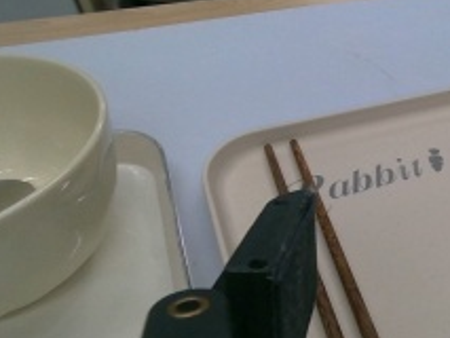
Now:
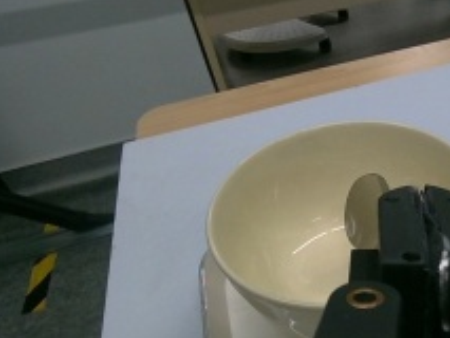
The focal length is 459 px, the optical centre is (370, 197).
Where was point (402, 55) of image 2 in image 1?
[220, 3]
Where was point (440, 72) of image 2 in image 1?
[238, 22]
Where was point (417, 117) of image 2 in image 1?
[185, 67]
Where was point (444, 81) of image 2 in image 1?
[237, 31]
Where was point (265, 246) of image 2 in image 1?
out of view
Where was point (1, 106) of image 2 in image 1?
out of view
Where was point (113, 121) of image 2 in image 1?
out of view
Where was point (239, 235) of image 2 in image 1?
out of view
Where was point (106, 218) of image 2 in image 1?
out of view
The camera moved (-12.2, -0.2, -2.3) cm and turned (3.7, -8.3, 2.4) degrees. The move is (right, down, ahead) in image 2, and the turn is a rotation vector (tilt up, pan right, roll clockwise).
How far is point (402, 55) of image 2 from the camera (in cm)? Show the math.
Match in image 1: (220, 3)
Lens distortion: small
With the camera's turn undone = (220, 3) rotated by (-3.7, 8.3, -2.4) degrees = (287, 48)
Parallax in x = 287 - 402 = -115 px
Pixels from centre = 287 - 370 = -83 px
Depth = (focal length * move right - pixels from centre * move ahead) / parallax = (459 * (-12.2) - (-83) * (-2.3)) / (-115) = (-5599.8 - 190.9) / (-115) = -5790.7 / (-115) = 50.4 cm
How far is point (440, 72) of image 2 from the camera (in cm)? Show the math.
Match in image 1: (238, 22)
Lens distortion: small
With the camera's turn undone = (238, 22) rotated by (-3.7, 8.3, -2.4) degrees = (303, 64)
Parallax in x = 303 - 440 = -137 px
Pixels from centre = 303 - 370 = -67 px
Depth = (focal length * move right - pixels from centre * move ahead) / parallax = (459 * (-12.2) - (-67) * (-2.3)) / (-137) = (-5599.8 - 154.1) / (-137) = -5753.9 / (-137) = 42.0 cm
